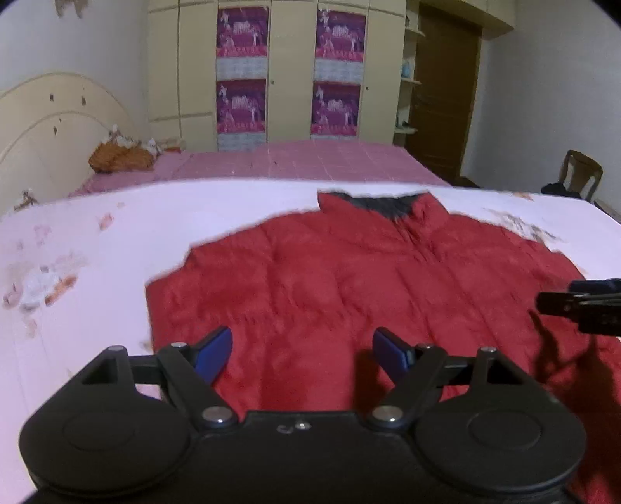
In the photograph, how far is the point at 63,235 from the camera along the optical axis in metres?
0.29

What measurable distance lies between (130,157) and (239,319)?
154.5cm

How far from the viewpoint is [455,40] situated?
6.609ft

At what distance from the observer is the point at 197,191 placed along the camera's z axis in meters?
0.40

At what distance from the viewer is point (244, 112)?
197.8cm

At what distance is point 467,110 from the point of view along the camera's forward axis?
2.53m

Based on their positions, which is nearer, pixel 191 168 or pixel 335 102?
pixel 191 168

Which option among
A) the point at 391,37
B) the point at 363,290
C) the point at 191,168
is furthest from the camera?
the point at 391,37

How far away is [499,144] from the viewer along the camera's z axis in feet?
7.75

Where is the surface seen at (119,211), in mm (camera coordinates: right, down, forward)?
(-261, -74, 343)

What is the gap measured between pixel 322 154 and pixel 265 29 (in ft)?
3.91

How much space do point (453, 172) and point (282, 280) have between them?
11.438ft

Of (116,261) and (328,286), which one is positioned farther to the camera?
(116,261)

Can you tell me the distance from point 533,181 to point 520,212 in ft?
7.80

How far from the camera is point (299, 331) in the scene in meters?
0.16

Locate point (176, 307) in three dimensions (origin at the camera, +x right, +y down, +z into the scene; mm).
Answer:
(-91, 31, 191)

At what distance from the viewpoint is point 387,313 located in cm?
18.2

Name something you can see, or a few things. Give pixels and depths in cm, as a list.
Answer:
- red jacket (349, 279): 20.9 cm
